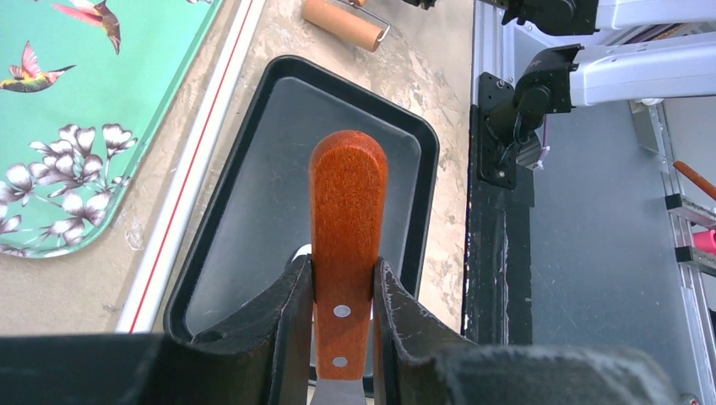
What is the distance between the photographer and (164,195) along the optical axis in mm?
344

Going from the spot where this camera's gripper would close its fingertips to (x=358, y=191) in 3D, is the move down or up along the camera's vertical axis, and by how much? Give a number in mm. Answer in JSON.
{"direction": "up", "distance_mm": 29}

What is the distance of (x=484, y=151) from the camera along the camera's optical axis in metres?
0.544

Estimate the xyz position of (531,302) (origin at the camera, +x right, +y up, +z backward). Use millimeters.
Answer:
(234, -135, -502)

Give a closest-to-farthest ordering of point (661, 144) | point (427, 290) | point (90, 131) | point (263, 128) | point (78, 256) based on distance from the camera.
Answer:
1. point (78, 256)
2. point (90, 131)
3. point (263, 128)
4. point (427, 290)
5. point (661, 144)

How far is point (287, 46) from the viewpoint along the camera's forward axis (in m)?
0.454

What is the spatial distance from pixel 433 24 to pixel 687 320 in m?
0.705

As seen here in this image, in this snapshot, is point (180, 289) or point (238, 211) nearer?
point (180, 289)

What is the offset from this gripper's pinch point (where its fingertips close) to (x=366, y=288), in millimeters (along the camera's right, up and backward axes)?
(9, -7, 10)

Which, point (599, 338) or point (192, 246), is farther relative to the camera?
point (599, 338)

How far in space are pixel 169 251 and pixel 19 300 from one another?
0.110 m

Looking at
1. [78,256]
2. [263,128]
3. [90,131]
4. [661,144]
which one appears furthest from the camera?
[661,144]

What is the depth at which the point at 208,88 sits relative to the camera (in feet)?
1.217

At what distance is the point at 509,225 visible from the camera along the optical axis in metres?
0.527

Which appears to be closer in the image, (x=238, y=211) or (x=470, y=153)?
(x=238, y=211)

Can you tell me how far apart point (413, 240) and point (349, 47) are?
278 mm

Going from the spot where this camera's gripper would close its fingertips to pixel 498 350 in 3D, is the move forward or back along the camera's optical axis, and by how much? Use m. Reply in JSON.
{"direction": "back", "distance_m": 0.115}

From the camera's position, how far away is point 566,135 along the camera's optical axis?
0.660 metres

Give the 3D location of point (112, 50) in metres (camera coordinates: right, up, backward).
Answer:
(-0.250, 0.155, -0.357)

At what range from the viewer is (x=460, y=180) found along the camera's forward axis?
0.521m

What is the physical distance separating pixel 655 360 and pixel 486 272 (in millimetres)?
365

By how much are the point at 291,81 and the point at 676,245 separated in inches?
31.56

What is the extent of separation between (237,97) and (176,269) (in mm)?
197

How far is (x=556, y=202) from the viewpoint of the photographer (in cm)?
59.2

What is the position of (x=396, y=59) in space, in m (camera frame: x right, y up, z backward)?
(0.048, 0.215, -0.533)

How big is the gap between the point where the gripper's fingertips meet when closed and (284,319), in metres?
0.065

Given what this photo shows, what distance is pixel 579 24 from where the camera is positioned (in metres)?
0.391
